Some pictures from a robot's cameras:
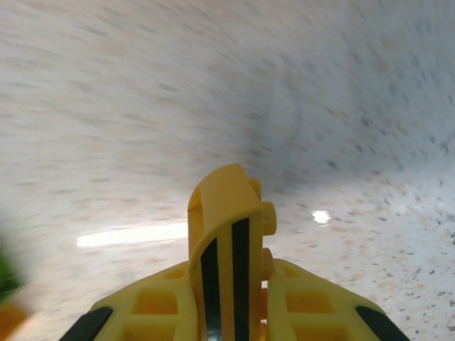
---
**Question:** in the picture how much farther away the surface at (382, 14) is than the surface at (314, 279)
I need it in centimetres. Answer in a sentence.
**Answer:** The distance from the camera to the surface at (382, 14) exceeds that to the surface at (314, 279) by 3.2 cm.

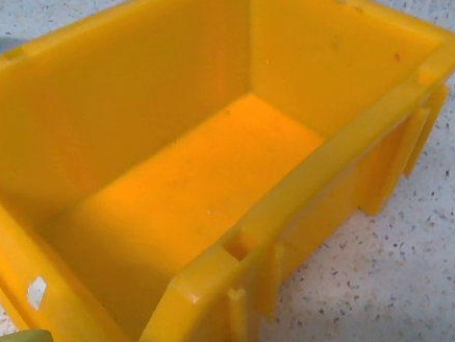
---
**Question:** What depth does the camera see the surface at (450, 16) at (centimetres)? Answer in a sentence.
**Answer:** The camera sees the surface at (450, 16) at a depth of 31.1 cm.

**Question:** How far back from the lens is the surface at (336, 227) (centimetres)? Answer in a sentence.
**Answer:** The range from the camera to the surface at (336, 227) is 18.3 cm.

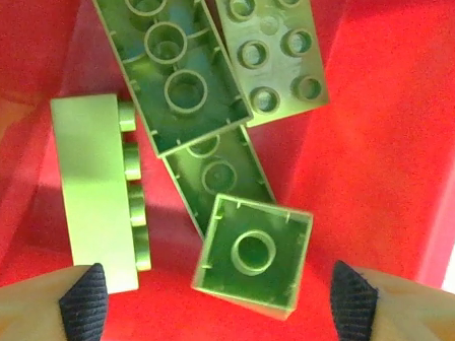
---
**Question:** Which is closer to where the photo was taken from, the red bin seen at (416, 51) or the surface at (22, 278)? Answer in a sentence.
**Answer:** In this photo, of the red bin seen at (416, 51) and the surface at (22, 278), the one closer to the camera is the red bin seen at (416, 51).

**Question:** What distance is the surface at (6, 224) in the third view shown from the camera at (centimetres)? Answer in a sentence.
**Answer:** The range from the camera to the surface at (6, 224) in the third view shown is 12.2 cm.

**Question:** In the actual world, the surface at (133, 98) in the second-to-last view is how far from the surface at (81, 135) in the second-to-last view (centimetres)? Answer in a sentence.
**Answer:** The surface at (133, 98) in the second-to-last view and the surface at (81, 135) in the second-to-last view are 3.0 cm apart.

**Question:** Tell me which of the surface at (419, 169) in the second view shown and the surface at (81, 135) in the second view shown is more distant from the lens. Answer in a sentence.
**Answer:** Of the surface at (419, 169) in the second view shown and the surface at (81, 135) in the second view shown, the one with the larger depth is the surface at (419, 169) in the second view shown.

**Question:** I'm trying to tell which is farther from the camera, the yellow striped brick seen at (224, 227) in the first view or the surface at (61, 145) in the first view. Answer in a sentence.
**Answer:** Depth comparison of the yellow striped brick seen at (224, 227) in the first view and the surface at (61, 145) in the first view: the farther is the surface at (61, 145) in the first view.

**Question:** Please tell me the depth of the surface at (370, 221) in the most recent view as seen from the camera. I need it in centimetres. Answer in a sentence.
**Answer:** Seen from the camera, the surface at (370, 221) in the most recent view lies at a depth of 12.0 cm.

